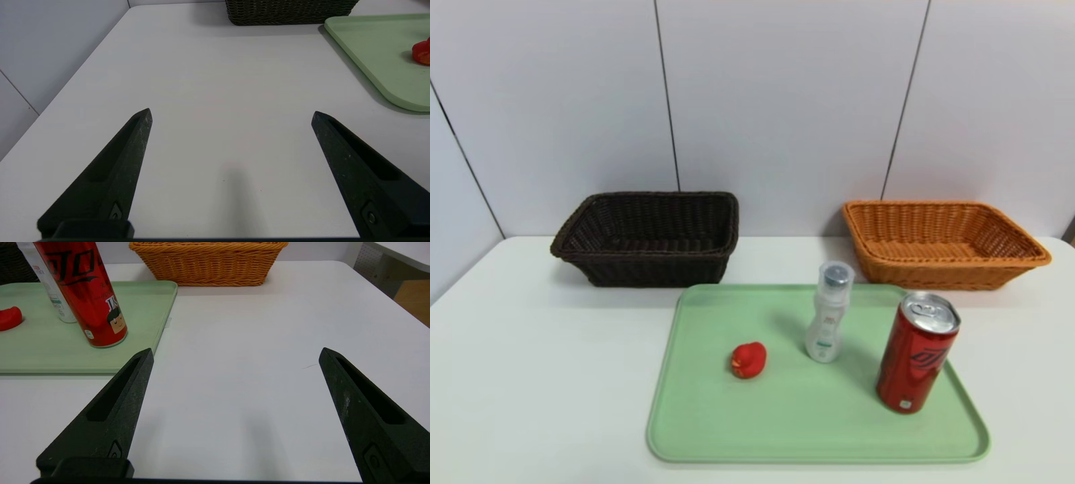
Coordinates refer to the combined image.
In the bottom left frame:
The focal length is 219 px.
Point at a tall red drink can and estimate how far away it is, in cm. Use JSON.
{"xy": [85, 292], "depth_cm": 24.7}
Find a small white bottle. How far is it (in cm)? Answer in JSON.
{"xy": [50, 292], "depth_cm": 31.9}
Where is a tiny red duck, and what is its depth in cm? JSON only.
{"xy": [9, 317], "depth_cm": 33.9}
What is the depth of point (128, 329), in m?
0.336
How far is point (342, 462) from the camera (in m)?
0.181
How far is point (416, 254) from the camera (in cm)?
60.6
